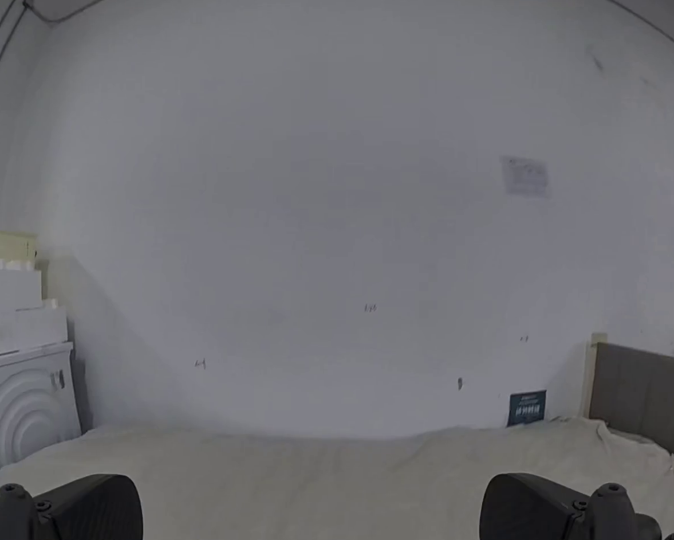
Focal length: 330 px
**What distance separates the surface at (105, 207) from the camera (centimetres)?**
About 119.4 cm.

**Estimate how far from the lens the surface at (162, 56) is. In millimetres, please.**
About 1249 mm.

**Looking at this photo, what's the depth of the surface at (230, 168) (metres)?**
About 1.189 m.

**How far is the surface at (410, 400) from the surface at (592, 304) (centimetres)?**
About 89.8 cm.

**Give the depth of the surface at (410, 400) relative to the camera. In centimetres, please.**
About 109.6 cm.

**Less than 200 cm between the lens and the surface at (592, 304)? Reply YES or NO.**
YES.

